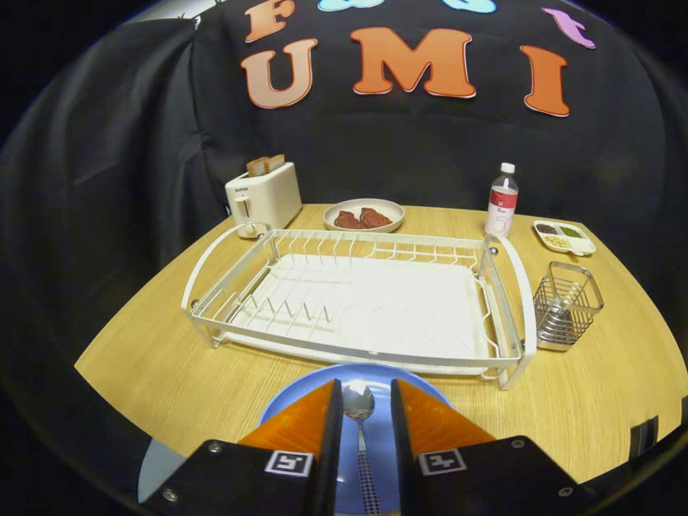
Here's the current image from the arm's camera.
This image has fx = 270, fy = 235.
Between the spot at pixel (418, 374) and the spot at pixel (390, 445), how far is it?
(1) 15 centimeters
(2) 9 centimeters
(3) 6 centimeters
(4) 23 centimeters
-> 2
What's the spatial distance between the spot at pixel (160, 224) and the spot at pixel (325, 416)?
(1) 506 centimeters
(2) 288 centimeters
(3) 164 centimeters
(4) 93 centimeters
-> 4
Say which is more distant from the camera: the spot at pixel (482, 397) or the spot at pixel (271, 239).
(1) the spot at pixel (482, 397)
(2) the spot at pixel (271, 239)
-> 2
